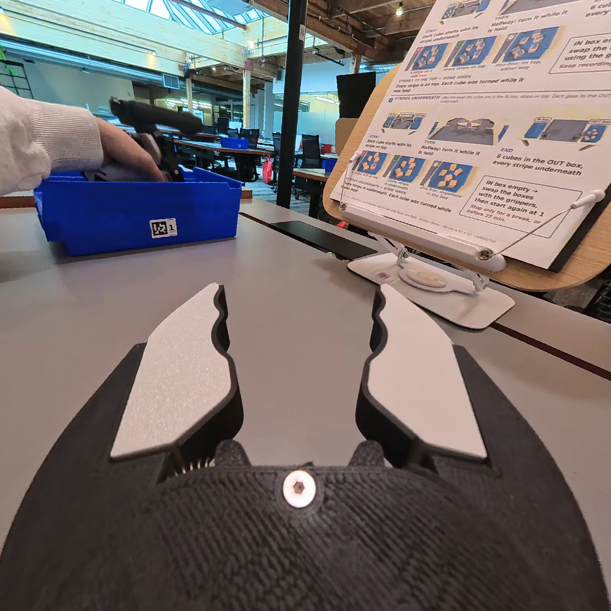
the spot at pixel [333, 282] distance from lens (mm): 413
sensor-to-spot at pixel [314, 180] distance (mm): 2171
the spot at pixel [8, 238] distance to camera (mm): 407
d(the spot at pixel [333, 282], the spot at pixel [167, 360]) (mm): 346
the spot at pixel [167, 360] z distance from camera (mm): 82
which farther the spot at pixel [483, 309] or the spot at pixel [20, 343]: spot at pixel [483, 309]
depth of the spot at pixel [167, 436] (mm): 62
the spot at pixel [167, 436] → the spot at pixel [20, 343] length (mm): 274
